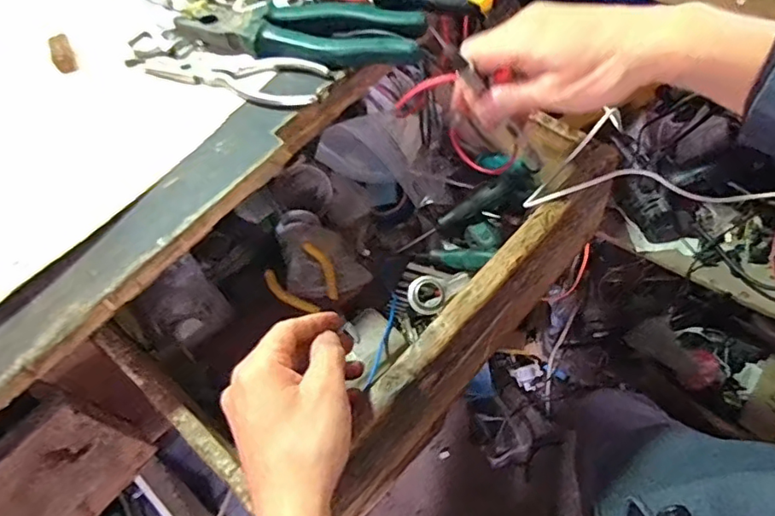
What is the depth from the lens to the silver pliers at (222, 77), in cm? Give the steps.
Edge pixels: (130, 60), (330, 84)
True span parallel to the image plane ≈ 15.8 cm
Apparent span = √((330 − 130)² + (84 − 60)²) = 201 px
Focal length ≈ 560 px
Distance = focal length × true span / apparent span = 560 × 15.8 / 201 = 44.0 cm
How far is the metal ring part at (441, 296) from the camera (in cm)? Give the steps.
Edge pixels: (462, 273), (421, 316)
True span parallel to the image plane ≈ 5.6 cm
Apparent span = √((462 − 421)² + (316 − 273)²) = 59 px
Distance = focal length × true span / apparent span = 560 × 5.6 / 59 = 53.2 cm
